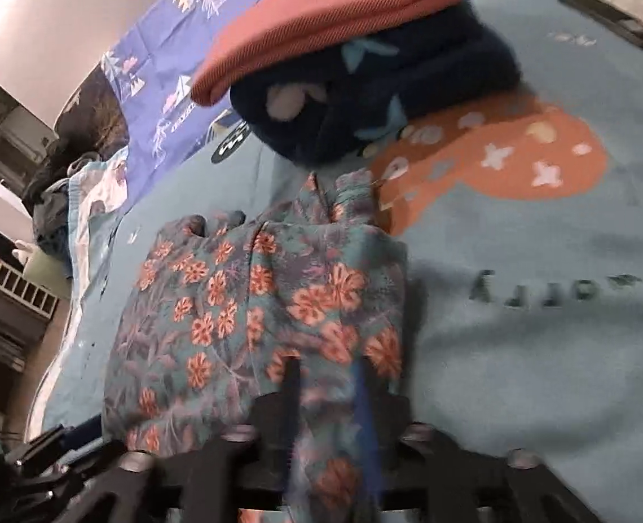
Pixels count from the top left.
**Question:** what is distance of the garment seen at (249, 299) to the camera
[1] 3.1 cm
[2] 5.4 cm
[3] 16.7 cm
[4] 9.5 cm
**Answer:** 3

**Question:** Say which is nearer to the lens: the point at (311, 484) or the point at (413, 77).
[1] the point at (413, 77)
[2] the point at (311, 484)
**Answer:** 2

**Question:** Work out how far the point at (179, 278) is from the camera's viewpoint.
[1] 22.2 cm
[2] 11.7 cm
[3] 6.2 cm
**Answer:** 1

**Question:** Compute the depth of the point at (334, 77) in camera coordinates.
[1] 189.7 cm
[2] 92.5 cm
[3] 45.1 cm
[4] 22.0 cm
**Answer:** 4

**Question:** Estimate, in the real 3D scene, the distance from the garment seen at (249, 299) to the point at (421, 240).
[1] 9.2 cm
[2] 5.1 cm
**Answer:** 1

